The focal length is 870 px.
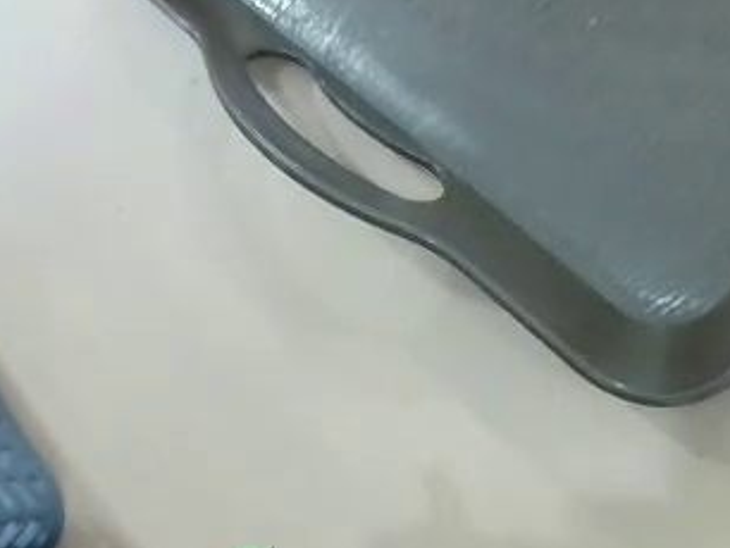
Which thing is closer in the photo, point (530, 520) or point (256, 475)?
point (530, 520)

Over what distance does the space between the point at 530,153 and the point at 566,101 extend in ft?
0.066

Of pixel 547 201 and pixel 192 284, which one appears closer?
pixel 547 201

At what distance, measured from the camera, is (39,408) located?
0.328 metres

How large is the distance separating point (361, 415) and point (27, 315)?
0.154 metres

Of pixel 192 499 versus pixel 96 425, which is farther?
pixel 96 425

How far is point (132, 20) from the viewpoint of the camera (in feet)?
1.112

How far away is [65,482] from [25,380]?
0.151 ft

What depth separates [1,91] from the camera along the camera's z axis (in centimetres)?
36.4

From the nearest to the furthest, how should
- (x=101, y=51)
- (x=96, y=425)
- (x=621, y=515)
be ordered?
(x=621, y=515) < (x=96, y=425) < (x=101, y=51)

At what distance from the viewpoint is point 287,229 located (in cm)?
29.5

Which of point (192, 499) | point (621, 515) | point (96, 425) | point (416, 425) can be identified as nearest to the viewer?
point (621, 515)

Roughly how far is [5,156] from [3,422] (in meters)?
0.116

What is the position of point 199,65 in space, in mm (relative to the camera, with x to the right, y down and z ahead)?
(-64, -80, 322)

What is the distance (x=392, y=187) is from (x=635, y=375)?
10.1cm

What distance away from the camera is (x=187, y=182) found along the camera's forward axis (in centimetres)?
31.5

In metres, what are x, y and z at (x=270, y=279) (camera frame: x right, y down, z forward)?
(-0.032, 0.002, 0.294)

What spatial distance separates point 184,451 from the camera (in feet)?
0.978

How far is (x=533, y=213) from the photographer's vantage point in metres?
0.258

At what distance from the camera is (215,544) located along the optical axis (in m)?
0.288

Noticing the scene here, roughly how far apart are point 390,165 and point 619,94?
0.076m

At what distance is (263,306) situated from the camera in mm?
294

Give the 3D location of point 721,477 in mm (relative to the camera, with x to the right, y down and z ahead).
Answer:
(102, 58, 229)
